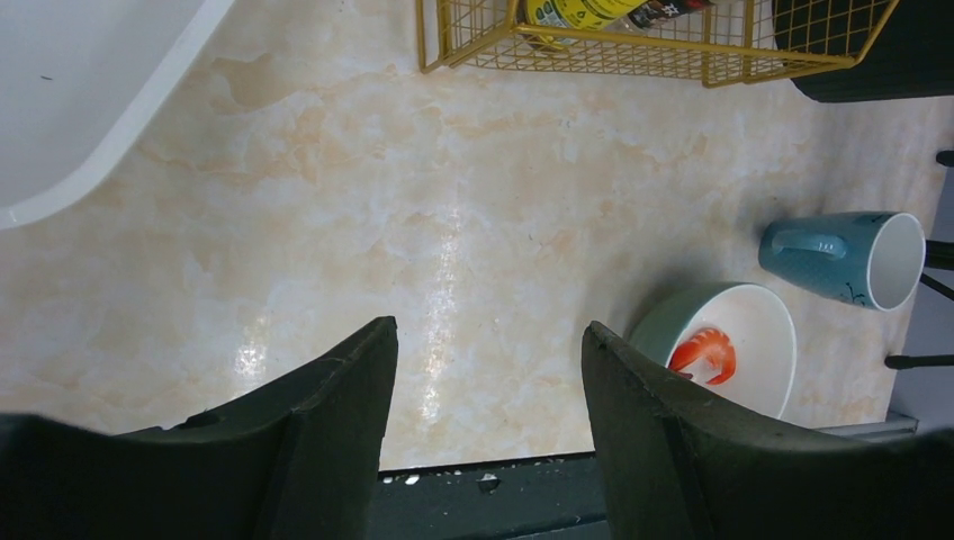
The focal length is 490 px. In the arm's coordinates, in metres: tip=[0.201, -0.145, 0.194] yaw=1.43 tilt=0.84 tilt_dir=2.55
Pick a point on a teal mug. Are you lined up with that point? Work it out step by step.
Teal mug: at (849, 255)
Spot straight below the gripper: (360, 264)
Gap right in the picture: about 0.368 m
Gap up in the picture: about 0.000 m
Picture right, in the arm's axes = (cos(yaw), sin(yaw)) = (cos(1.43), sin(1.43)) = (0.140, 0.990)
Picture up, in the arm's axes = (-sin(yaw), cos(yaw)) = (-0.990, 0.140)
Move = gap right * picture right + gap up * picture up = 0.368 * (0.140, 0.990) + 0.000 * (-0.990, 0.140) = (0.052, 0.364) m
Goal = tip + move = (0.201, -0.145) + (0.052, 0.364) = (0.253, 0.219) m
Distance to move = sqrt(0.052^2 + 0.364^2) = 0.368 m
Lined up (within 0.02 m)? 0.368 >= 0.02, so no
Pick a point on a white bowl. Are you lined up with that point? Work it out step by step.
White bowl: at (740, 308)
Spot straight below the gripper: (360, 264)
Gap right in the picture: about 0.311 m
Gap up in the picture: about -0.049 m
Picture right, in the arm's axes = (cos(yaw), sin(yaw)) = (cos(1.43), sin(1.43)) = (0.140, 0.990)
Picture up, in the arm's axes = (-sin(yaw), cos(yaw)) = (-0.990, 0.140)
Move = gap right * picture right + gap up * picture up = 0.311 * (0.140, 0.990) + (-0.049) * (-0.990, 0.140) = (0.092, 0.301) m
Goal = tip + move = (0.201, -0.145) + (0.092, 0.301) = (0.293, 0.156) m
Distance to move = sqrt(0.092^2 + 0.301^2) = 0.315 m
Lined up (within 0.02 m)? 0.315 >= 0.02, so no
